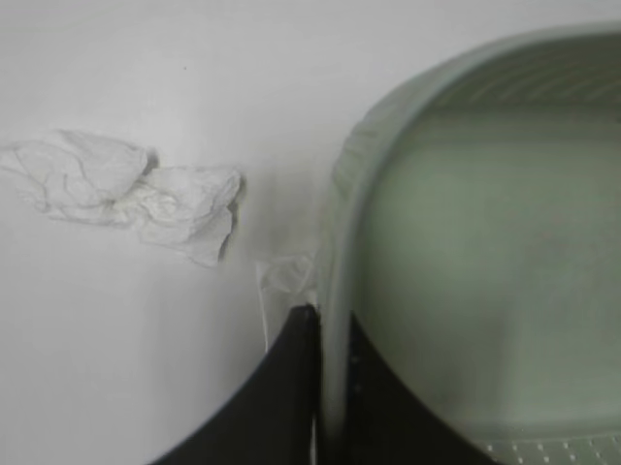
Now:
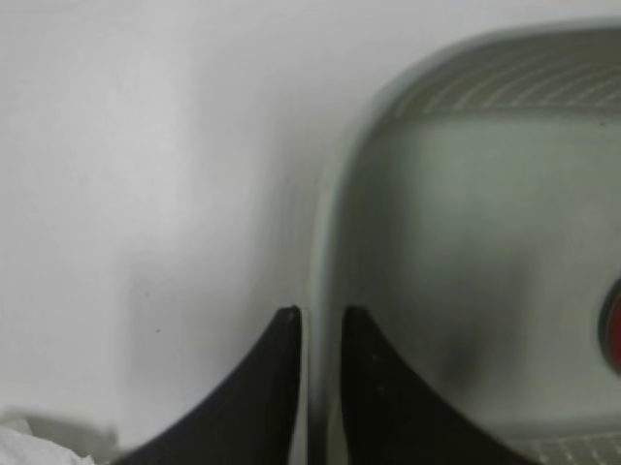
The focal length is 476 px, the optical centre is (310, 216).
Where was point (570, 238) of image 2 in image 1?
out of view
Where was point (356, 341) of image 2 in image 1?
on the gripper
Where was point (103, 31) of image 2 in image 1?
out of view
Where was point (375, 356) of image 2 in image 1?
on the gripper
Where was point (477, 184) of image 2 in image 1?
out of view
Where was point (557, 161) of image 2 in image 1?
out of view
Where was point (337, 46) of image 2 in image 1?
out of view
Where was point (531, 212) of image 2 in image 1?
out of view
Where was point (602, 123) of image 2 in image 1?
out of view
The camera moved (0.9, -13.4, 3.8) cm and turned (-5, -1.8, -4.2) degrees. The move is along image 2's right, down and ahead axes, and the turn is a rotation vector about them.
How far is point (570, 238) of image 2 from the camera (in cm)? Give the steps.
Match in image 1: out of view, so can't triangulate
Estimated depth ≈ 18.9 cm
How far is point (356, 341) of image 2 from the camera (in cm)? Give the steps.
Match in image 1: it moves with the camera, so can't triangulate
Estimated depth ≈ 9.8 cm
